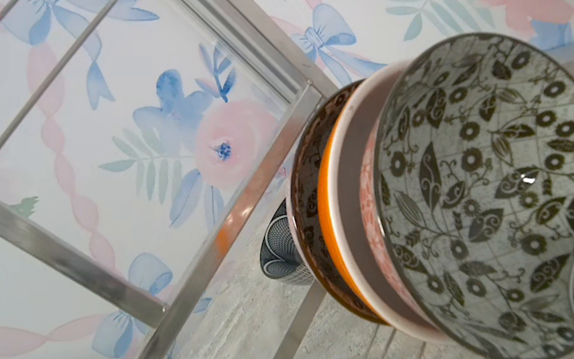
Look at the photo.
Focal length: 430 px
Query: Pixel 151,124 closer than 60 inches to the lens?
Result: yep
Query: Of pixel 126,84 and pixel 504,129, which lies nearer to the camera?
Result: pixel 504,129
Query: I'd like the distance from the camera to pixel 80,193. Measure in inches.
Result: about 22.8 inches
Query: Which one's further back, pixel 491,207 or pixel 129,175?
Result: pixel 129,175
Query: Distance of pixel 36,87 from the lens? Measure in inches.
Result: about 21.9 inches
